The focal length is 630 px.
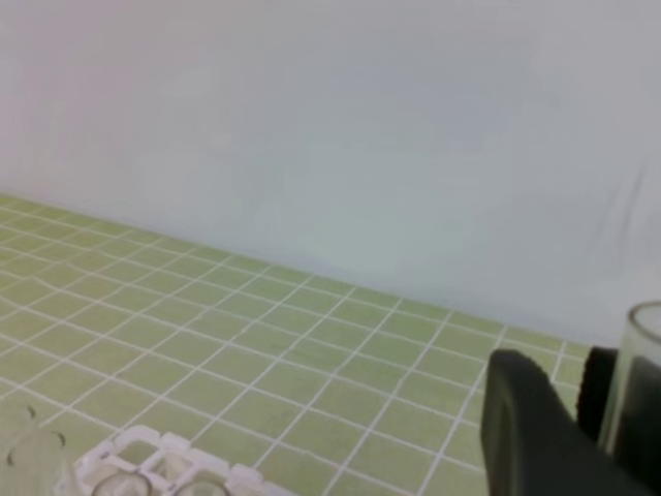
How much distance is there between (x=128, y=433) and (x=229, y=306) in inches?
10.07

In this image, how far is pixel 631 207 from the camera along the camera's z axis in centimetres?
47.5

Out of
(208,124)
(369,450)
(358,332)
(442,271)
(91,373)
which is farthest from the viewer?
(208,124)

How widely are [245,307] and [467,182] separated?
0.714 feet

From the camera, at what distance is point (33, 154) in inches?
29.50

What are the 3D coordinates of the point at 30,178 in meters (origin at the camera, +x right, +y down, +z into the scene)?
(-0.350, -0.106, 0.768)

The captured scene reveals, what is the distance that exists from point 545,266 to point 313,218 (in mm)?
214

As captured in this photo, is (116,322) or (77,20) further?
(77,20)

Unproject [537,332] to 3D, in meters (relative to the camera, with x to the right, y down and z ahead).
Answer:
(0.184, 0.056, 0.531)

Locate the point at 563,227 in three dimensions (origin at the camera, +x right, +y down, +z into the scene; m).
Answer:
(0.194, -0.030, 0.502)

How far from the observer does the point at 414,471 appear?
376 millimetres

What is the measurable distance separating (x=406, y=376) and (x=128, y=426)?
0.646 ft

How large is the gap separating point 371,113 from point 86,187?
0.371m

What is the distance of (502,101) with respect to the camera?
19.09 inches

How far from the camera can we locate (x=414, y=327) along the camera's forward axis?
531 millimetres

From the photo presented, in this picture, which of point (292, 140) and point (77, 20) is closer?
point (292, 140)

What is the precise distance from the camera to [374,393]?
0.445 m

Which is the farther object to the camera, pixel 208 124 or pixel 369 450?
pixel 208 124

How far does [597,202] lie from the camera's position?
48.4 cm

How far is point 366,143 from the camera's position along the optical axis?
54.8cm

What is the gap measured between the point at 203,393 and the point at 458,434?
17.4 centimetres

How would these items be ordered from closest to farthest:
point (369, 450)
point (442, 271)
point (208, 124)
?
point (369, 450)
point (442, 271)
point (208, 124)

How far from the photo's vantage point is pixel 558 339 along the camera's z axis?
521 millimetres
